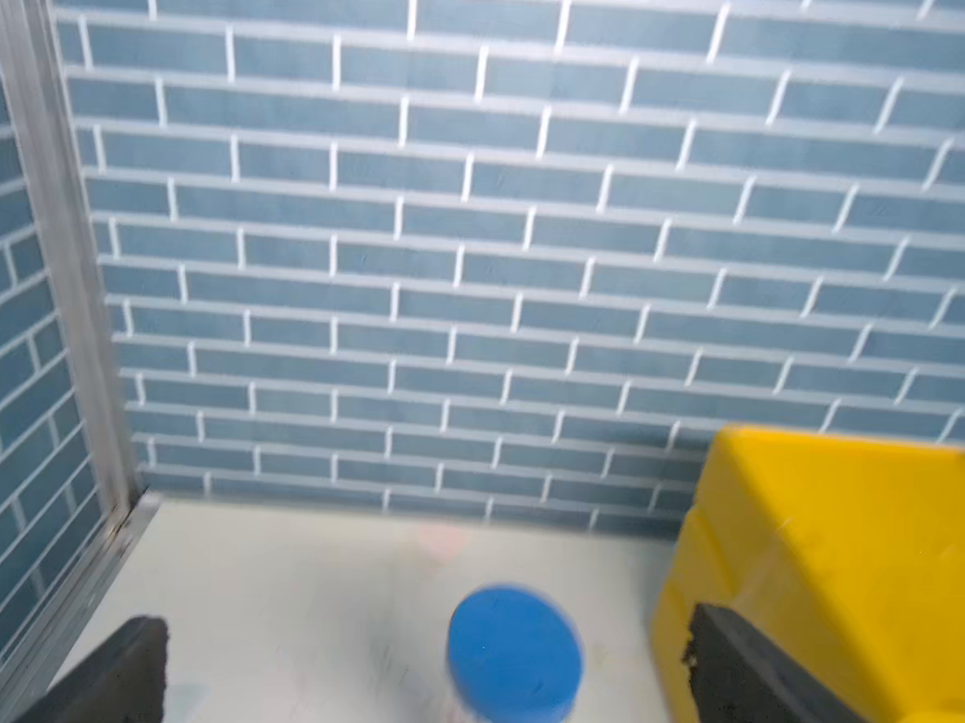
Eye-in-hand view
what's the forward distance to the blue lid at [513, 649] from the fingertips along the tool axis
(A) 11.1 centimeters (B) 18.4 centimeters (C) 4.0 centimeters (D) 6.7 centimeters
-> A
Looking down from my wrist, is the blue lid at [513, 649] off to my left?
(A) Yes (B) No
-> B
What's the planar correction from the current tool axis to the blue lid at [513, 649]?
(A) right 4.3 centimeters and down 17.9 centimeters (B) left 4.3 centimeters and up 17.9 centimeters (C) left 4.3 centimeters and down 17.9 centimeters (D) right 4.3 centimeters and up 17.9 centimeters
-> A
